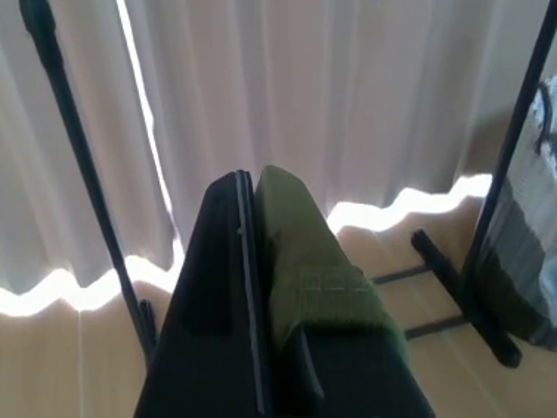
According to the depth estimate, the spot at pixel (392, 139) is 1207 millimeters from the camera.
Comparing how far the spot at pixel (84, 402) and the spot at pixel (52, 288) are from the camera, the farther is the spot at pixel (52, 288).
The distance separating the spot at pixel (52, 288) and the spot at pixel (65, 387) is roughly 278 millimeters.
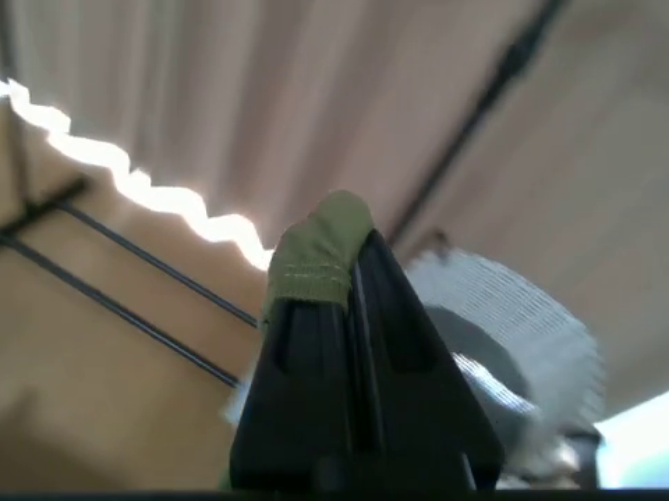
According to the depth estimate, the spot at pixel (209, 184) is 1097 millimeters from the camera.
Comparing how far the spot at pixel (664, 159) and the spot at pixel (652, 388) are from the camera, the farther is the spot at pixel (652, 388).
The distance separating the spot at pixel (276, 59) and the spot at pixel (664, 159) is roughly 701 millimeters.
